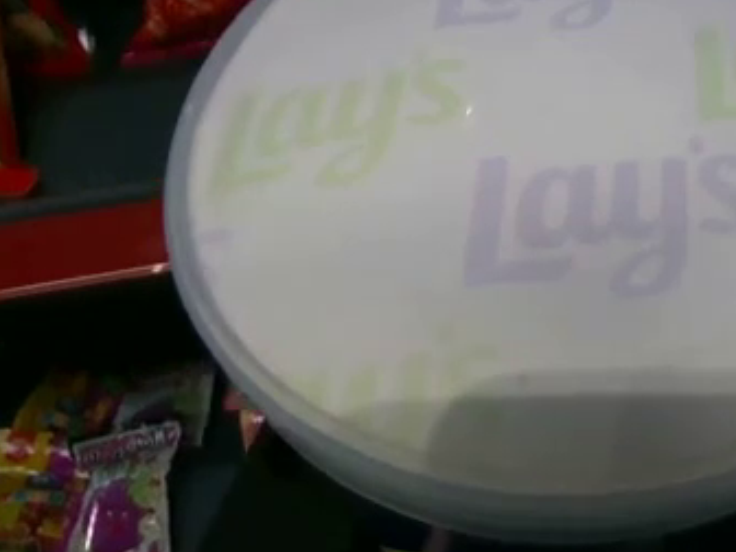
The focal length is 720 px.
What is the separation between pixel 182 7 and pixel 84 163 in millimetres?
145

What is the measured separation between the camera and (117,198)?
403 mm

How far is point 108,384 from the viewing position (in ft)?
2.77

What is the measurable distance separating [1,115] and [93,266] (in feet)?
0.37

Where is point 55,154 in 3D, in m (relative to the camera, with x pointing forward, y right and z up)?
(0.450, -0.180, 0.071)

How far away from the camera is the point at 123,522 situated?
70.0cm

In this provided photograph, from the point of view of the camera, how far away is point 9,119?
0.45 m

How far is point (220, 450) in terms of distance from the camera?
30.20 inches

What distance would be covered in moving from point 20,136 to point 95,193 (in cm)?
10.3

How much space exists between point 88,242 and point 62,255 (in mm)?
16

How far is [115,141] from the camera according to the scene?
1.478ft

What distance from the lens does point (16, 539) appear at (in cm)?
71.0

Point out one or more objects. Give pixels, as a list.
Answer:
- white-lidded can (555,211)

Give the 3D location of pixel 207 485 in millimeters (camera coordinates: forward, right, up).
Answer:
(741, -158, -211)

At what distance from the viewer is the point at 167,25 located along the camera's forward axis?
1.711ft
